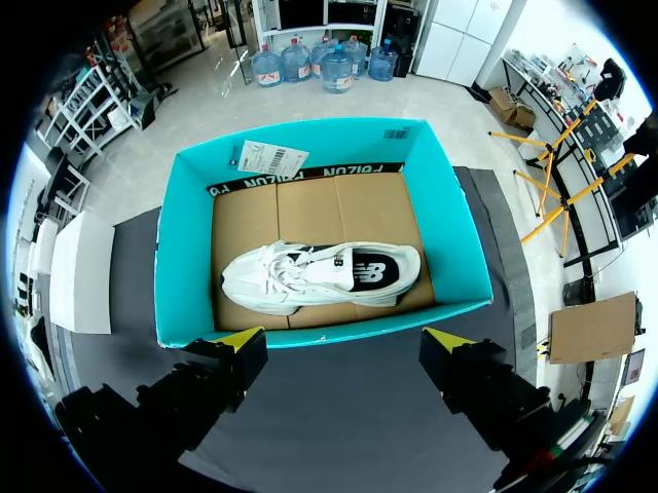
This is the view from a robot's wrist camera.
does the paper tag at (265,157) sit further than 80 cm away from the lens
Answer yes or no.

no

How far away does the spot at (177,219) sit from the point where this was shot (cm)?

That's 24.6 cm.

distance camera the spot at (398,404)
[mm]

It's 302 mm away.

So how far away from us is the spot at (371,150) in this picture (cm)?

34.1 cm or so.

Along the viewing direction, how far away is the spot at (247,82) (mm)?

Close to 1605 mm.

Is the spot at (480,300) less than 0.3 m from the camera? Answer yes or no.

yes

